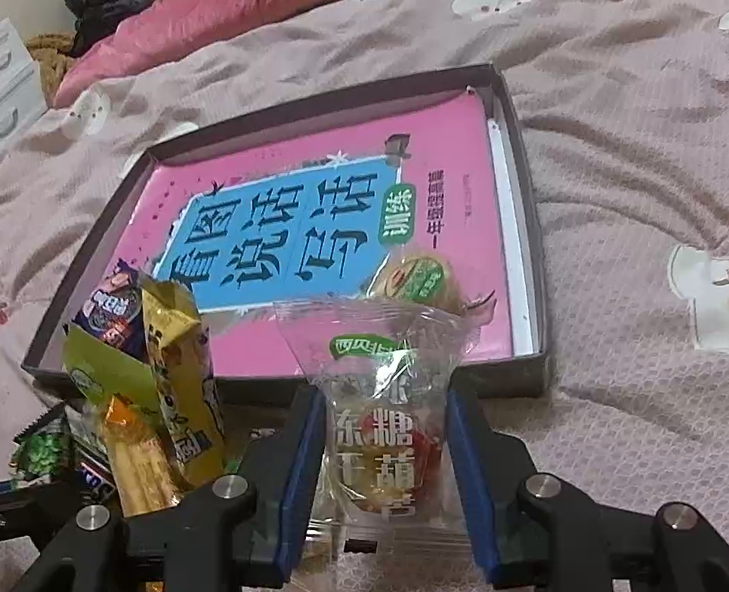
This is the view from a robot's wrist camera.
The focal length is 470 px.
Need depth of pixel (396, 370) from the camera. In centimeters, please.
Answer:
roughly 11.8 centimeters
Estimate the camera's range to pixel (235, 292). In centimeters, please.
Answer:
roughly 25.7 centimeters
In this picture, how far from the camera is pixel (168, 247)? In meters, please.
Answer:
roughly 0.311 meters
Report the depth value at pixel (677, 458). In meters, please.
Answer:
roughly 0.129 meters
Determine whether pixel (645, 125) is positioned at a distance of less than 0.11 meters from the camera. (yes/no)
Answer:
no
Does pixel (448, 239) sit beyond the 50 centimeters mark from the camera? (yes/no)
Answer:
no
